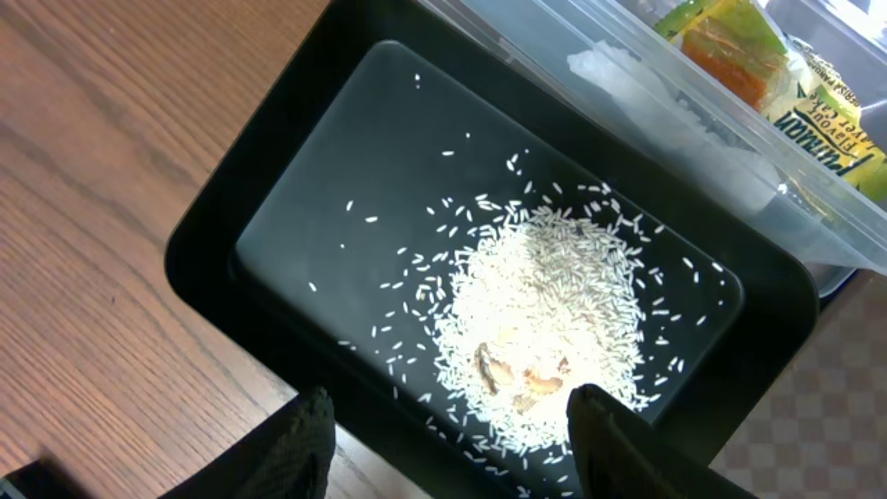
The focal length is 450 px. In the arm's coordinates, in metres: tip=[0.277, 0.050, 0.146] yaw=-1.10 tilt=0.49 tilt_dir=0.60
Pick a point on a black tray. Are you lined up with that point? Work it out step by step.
Black tray: at (291, 254)
Spot straight below the gripper: (463, 320)
Offset right in the picture: about -0.100 m
Offset up in the picture: about 0.035 m
Picture right, in the arm's axes = (cos(yaw), sin(yaw)) = (cos(-1.10), sin(-1.10)) = (0.454, -0.891)
Picture up, in the arm's axes = (-sin(yaw), cos(yaw)) = (0.891, 0.454)
Move = offset right * picture right + offset up * picture up = -0.100 * (0.454, -0.891) + 0.035 * (0.891, 0.454) = (-0.014, 0.105) m
Target = tip + move = (0.277, 0.050) + (-0.014, 0.105) = (0.263, 0.155) m
Length of the move = sqrt((-0.014)^2 + 0.105^2) = 0.106 m
Lined up (within 0.02 m)? 0.106 >= 0.02, so no
